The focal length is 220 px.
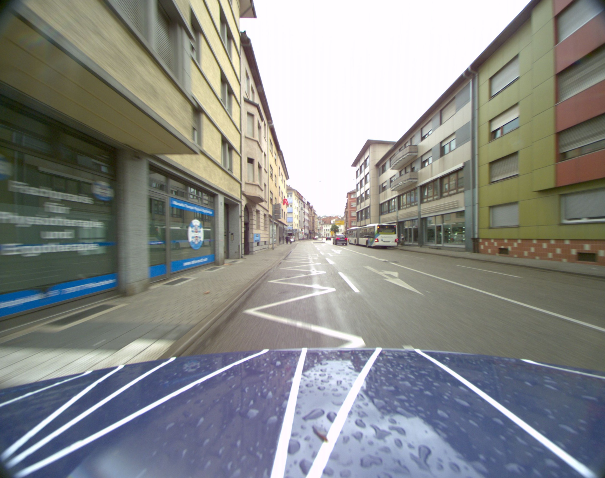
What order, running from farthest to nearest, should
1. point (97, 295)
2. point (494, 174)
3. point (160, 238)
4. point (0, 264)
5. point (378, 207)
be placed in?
1. point (378, 207)
2. point (494, 174)
3. point (160, 238)
4. point (97, 295)
5. point (0, 264)

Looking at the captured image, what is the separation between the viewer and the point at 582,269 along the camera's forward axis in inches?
372

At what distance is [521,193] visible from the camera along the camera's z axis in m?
12.8

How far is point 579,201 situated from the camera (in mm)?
10221

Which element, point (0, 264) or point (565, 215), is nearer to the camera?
point (0, 264)

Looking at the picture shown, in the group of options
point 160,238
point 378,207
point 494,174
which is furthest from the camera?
point 378,207

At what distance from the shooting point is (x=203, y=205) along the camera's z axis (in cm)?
949

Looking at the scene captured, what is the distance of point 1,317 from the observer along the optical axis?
3.16 meters

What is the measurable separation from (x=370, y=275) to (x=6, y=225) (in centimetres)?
905

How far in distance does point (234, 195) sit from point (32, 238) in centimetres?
960

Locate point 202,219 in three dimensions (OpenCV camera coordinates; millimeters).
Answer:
(-4847, -950, 10640)

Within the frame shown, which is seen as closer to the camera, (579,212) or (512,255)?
(579,212)

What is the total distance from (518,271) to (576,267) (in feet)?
8.54

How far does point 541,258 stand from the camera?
1184 centimetres

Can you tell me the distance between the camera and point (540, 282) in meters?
7.37

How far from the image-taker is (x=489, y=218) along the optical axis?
15158 millimetres

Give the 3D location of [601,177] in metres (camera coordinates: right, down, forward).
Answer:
(12.63, -2.61, 9.14)

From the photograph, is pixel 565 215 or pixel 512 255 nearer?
pixel 565 215

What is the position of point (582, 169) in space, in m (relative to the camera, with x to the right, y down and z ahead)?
(12.61, -3.11, 9.74)

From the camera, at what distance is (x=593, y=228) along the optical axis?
962cm

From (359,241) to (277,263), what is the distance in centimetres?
2120

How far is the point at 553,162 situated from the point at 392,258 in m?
9.17

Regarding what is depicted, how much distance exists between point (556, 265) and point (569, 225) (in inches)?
83.3
